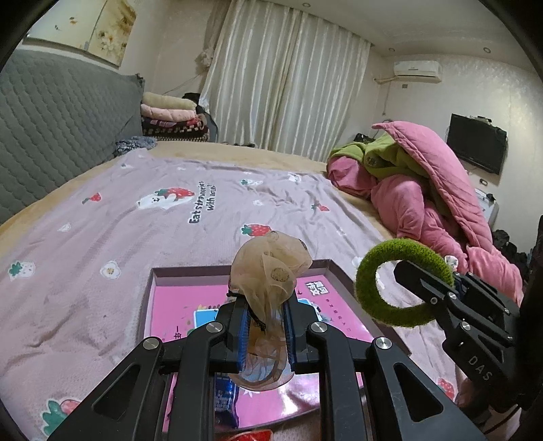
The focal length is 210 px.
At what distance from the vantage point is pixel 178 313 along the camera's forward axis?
24.0cm

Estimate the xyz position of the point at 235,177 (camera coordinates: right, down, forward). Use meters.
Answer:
(-0.118, -0.198, 0.735)

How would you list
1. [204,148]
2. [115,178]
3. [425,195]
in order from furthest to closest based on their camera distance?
[204,148], [425,195], [115,178]

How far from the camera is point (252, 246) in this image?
0.100 meters

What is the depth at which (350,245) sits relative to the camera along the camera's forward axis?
48.5 cm

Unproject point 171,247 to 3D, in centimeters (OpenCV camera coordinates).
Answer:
(-17.6, 2.8, 35.4)

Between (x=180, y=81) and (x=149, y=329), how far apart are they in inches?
108.56

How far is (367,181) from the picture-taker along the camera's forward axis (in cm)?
88.0

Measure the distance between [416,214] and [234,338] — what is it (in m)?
0.668

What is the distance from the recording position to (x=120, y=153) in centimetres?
92.0

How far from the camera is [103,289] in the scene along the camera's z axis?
0.728ft

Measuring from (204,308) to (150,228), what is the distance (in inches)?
8.80

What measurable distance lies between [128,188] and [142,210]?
0.160m

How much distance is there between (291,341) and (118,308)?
0.845ft

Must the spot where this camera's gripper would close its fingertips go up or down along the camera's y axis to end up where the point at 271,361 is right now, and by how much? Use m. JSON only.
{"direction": "down", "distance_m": 0.034}

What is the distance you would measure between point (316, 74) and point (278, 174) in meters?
2.371

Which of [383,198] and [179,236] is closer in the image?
[179,236]

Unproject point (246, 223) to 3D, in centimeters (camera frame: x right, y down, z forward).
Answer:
(-5.1, -2.2, 48.7)

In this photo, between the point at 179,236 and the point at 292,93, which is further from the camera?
the point at 292,93

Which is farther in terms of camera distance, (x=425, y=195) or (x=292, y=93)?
(x=292, y=93)

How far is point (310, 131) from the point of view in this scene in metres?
2.628

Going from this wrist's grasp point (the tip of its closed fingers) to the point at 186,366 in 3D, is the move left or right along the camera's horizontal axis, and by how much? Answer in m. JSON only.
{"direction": "left", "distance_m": 0.027}

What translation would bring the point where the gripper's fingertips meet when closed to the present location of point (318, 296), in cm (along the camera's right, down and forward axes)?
(7.8, 6.6, 18.1)

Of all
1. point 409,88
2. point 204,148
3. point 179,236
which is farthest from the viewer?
point 409,88

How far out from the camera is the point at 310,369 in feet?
0.211

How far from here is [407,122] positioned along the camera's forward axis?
61.7 centimetres

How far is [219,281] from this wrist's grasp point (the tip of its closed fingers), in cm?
19.1
